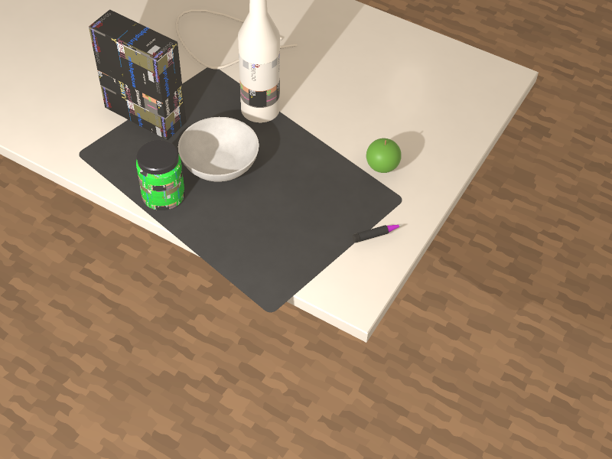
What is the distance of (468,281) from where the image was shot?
8.948 ft

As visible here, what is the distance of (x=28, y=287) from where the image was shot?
2.678 m

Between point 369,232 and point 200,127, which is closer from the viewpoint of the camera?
point 369,232

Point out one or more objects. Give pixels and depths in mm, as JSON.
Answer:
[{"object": "jar", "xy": [160, 175], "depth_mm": 1606}, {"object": "marker", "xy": [374, 232], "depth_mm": 1643}]

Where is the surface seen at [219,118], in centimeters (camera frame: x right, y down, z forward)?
(-16.3, -20.8, 175.6)

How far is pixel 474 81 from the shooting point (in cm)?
190.7

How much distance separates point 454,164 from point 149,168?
573 mm

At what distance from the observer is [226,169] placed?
5.707ft

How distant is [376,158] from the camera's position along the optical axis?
170.8cm

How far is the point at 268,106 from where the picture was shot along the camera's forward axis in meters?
1.792

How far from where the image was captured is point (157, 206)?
166.6cm

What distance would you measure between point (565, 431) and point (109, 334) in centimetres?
125.0

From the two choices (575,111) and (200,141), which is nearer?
(200,141)

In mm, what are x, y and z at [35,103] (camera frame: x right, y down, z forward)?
(-530, -247, 1839)

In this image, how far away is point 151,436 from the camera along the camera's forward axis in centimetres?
240.5

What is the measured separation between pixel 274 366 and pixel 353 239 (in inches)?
38.47

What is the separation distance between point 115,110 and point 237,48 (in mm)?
300
